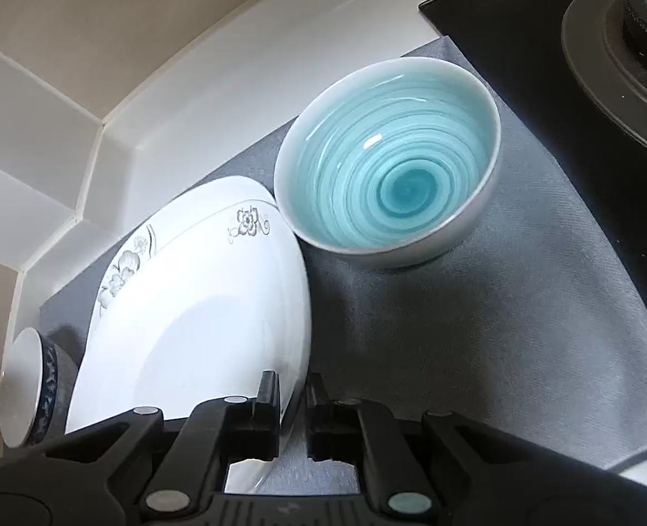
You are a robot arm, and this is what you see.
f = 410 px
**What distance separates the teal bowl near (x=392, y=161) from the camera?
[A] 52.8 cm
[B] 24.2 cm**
[B] 24.2 cm

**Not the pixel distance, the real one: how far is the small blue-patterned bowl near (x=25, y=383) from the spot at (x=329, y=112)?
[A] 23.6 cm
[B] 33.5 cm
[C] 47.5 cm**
[B] 33.5 cm

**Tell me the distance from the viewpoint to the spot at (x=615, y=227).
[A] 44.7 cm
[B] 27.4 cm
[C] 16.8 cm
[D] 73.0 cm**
[C] 16.8 cm

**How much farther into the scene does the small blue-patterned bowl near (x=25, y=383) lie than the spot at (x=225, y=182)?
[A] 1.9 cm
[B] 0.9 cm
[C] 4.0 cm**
[C] 4.0 cm

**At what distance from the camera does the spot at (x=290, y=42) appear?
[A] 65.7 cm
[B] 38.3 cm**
[B] 38.3 cm

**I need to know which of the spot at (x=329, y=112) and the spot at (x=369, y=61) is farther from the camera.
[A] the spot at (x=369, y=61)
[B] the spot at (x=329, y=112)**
[A] the spot at (x=369, y=61)

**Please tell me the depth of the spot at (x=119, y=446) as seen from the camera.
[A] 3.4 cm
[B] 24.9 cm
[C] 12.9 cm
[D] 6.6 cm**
[D] 6.6 cm

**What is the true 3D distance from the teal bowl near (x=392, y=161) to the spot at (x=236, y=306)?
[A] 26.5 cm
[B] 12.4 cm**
[B] 12.4 cm

